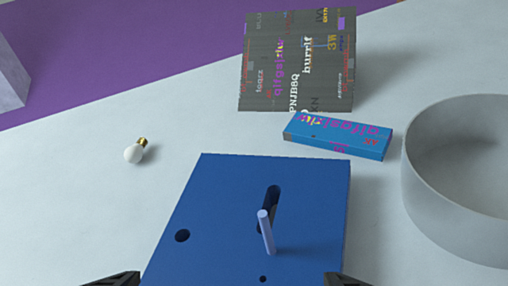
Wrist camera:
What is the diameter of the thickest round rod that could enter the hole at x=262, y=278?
Roughly 6 mm.

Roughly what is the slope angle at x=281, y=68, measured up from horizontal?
Roughly 39 deg.

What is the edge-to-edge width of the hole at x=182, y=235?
Roughly 14 mm.

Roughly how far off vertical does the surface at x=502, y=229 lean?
Roughly 0 deg.

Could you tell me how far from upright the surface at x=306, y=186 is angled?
Roughly 90 deg.

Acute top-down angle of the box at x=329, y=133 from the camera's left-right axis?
Roughly 28 deg.

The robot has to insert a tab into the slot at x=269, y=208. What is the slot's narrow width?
Roughly 13 mm.

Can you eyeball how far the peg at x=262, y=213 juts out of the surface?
Roughly 48 mm.

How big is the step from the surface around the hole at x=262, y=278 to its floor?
Roughly 9 mm.

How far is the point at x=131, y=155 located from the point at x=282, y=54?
Roughly 221 mm.

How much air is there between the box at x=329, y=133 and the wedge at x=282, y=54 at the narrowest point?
Roughly 15 mm.

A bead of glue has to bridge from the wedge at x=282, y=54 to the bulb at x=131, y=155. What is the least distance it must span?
Roughly 117 mm.

